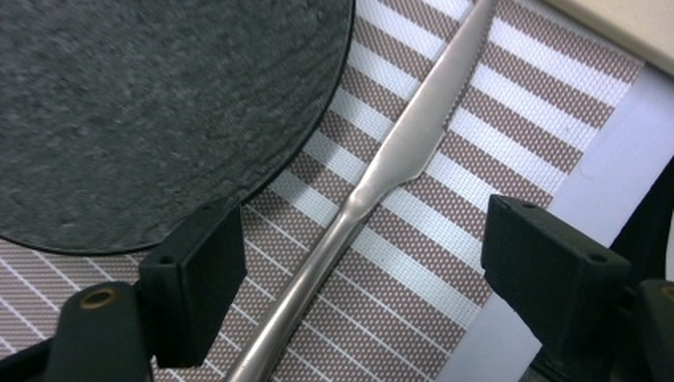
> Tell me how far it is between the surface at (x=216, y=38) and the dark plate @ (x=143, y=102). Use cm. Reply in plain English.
Straight-line distance, the surface at (x=216, y=38) to the dark plate @ (x=143, y=102): 4.6 cm.
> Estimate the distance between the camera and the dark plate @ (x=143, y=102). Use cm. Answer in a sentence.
From the viewpoint of this photo, the dark plate @ (x=143, y=102) is 16.4 cm away.
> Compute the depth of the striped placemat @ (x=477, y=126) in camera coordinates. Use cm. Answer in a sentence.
The distance between the lens and the striped placemat @ (x=477, y=126) is 15.9 cm.
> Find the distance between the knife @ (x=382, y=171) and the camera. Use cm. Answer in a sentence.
The distance between the lens and the knife @ (x=382, y=171) is 15.7 cm.
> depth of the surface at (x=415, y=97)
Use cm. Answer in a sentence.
The distance from the camera to the surface at (x=415, y=97) is 16.1 cm.
